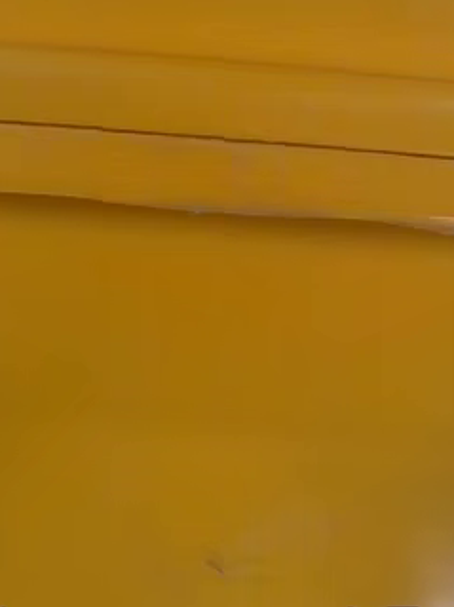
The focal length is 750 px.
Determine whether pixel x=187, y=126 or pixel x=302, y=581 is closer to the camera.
pixel x=187, y=126
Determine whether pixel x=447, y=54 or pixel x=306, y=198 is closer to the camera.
pixel x=306, y=198
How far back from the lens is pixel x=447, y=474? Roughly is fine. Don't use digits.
two hundred sixty-one millimetres
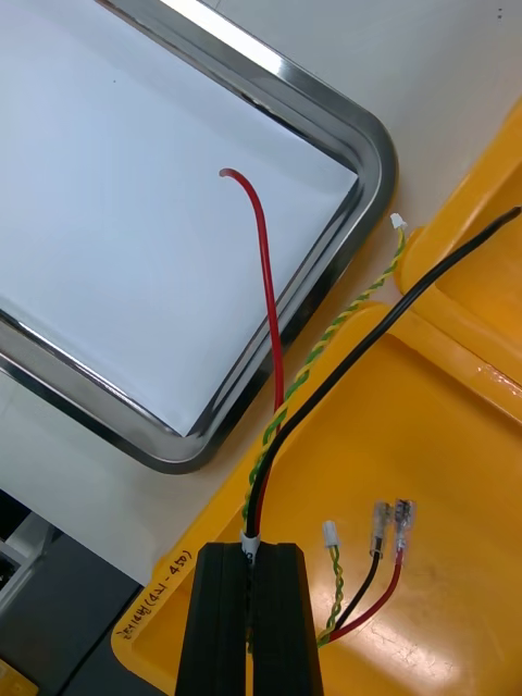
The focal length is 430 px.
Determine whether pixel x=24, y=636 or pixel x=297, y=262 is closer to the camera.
pixel x=297, y=262
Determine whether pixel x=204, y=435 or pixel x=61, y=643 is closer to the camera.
pixel x=204, y=435
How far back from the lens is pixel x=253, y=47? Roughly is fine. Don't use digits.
two hundred twenty-five millimetres
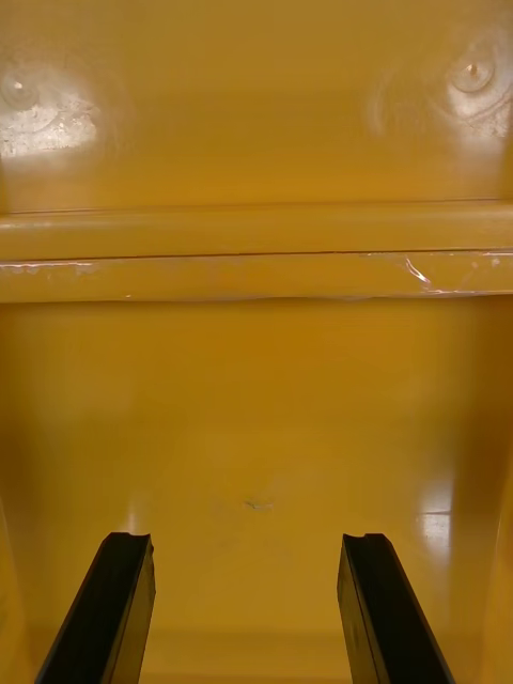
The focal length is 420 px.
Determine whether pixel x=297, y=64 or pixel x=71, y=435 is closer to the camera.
pixel x=297, y=64
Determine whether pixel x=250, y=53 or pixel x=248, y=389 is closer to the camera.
pixel x=250, y=53
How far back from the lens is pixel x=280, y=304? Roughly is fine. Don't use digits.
two hundred seventeen millimetres
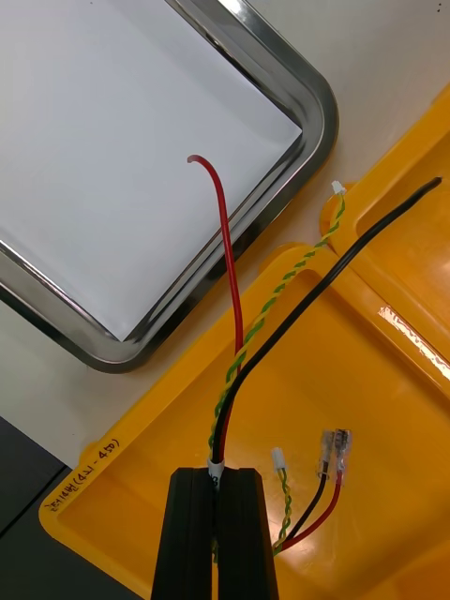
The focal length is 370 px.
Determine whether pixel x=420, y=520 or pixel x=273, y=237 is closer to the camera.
pixel x=273, y=237
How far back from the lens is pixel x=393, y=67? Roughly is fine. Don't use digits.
two hundred forty-five millimetres
